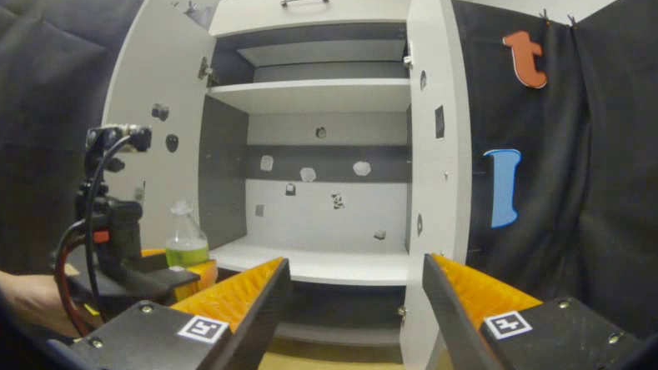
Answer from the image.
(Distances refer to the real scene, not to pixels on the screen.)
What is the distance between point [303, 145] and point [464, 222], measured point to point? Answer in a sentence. They're about 63.0 centimetres apart.
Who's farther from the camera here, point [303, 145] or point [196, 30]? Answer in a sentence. That would be point [303, 145].
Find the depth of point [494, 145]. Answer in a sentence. Its depth is about 76.9 centimetres.
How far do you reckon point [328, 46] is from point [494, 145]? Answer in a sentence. I'd say 64.7 centimetres.
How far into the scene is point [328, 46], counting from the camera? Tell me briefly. 62.0 centimetres from the camera.
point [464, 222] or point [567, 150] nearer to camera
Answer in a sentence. The closer one is point [464, 222].
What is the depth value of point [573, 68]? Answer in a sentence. Its depth is about 63.3 centimetres.
